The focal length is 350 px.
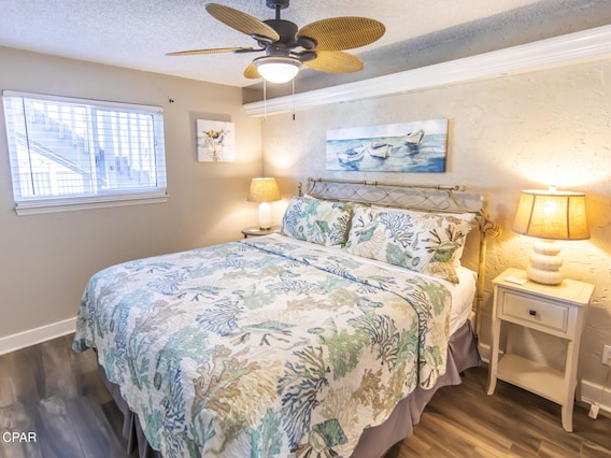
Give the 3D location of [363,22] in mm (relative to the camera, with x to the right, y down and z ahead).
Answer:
(242, -872, 1480)

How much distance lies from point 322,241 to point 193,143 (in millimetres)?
1816

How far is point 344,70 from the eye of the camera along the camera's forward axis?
210 cm

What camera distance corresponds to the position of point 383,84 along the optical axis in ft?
9.29

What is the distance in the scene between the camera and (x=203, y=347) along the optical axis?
1.38m

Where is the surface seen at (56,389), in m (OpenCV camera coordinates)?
(-1.62, 1.05, 2.28)

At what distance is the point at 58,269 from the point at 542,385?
365 centimetres

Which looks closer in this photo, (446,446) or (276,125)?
(446,446)

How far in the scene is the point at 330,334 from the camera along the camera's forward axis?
1.47 meters

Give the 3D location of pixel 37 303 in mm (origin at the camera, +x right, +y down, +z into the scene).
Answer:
(-2195, 611, 2866)

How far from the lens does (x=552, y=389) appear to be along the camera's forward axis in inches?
82.0

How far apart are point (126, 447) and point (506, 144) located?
2.89 metres

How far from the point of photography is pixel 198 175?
12.3 ft

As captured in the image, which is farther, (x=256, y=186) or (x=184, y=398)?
(x=256, y=186)

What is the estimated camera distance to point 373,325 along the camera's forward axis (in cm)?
159

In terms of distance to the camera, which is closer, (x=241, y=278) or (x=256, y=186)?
(x=241, y=278)

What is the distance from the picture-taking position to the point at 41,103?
8.96ft

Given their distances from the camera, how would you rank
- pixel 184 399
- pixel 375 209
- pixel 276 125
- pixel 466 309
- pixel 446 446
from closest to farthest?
pixel 184 399 < pixel 446 446 < pixel 466 309 < pixel 375 209 < pixel 276 125

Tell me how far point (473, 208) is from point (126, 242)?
3.01 m

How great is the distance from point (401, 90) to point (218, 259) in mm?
1915

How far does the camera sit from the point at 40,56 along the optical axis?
8.76ft

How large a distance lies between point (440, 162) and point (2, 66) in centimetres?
327

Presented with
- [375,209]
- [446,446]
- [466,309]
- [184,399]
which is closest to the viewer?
[184,399]
